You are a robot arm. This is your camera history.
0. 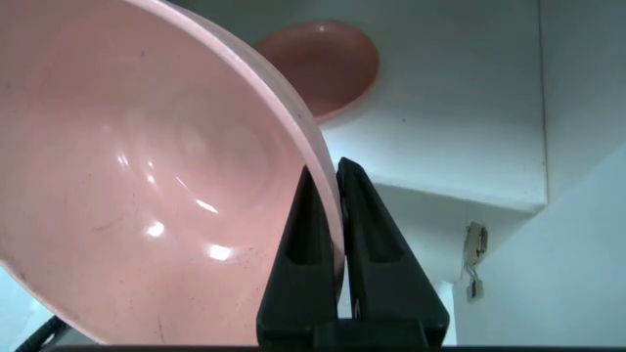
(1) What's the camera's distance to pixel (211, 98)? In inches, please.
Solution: 5.1 inches
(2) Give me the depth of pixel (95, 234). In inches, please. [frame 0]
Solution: 5.7 inches
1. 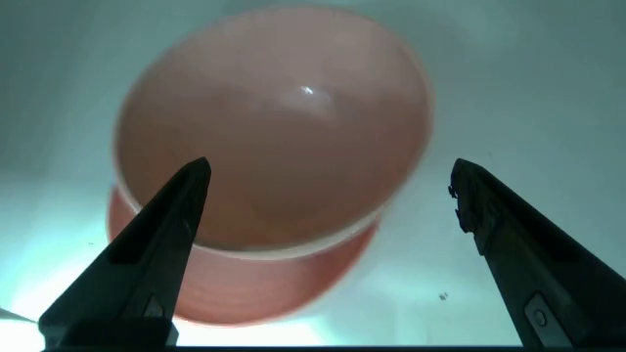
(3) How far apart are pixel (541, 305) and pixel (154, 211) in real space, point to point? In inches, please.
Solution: 4.0 inches
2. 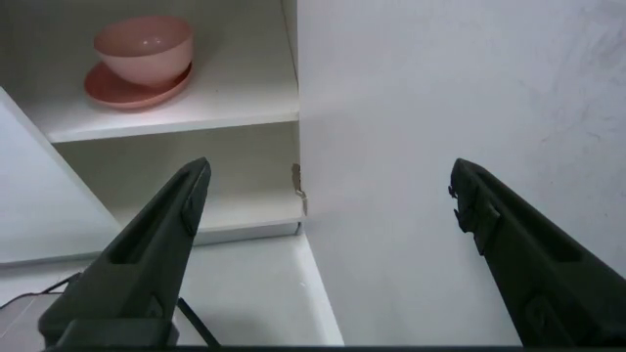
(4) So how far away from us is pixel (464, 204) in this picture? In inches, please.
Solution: 4.4 inches
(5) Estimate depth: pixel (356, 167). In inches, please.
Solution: 12.7 inches
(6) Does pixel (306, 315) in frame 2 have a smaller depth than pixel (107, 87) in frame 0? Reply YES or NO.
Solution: NO
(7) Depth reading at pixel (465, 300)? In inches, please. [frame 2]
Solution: 7.7 inches
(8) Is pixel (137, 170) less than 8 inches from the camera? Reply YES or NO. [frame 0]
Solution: YES
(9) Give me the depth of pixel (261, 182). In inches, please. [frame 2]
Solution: 27.2 inches
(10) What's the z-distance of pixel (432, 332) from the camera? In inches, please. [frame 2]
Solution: 9.9 inches
